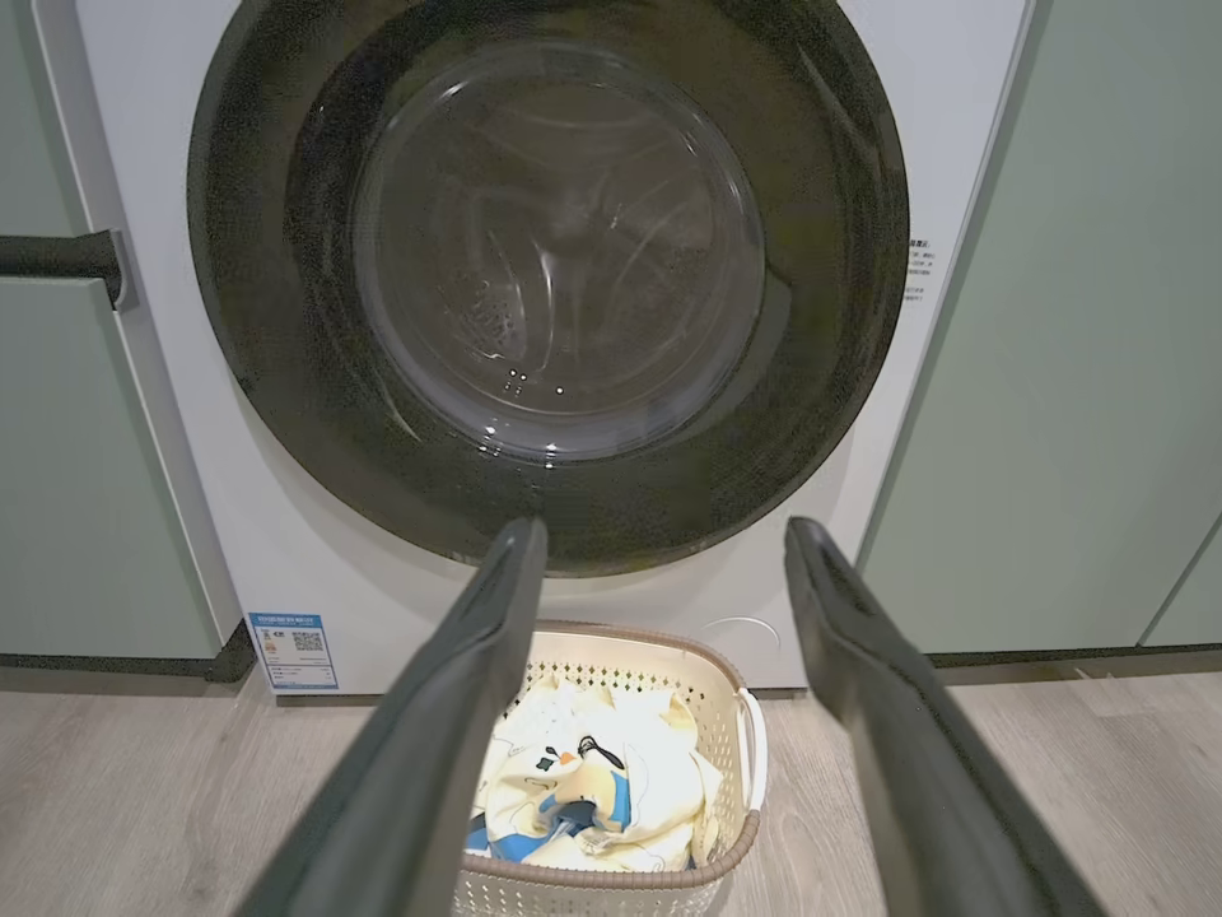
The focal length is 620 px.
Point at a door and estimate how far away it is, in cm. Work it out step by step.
Location: (276, 383)
Edges: (197, 289), (905, 289)
Size in pixels = 905 − 197 = 708 px
Physical size ≈ 47.5 cm
Distance = focal length × physical size ÷ size in pixels = 620 × 47.5 ÷ 708 = 41.6 cm
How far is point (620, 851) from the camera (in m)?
0.468
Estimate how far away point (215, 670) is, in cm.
65.9
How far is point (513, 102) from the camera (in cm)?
41.4
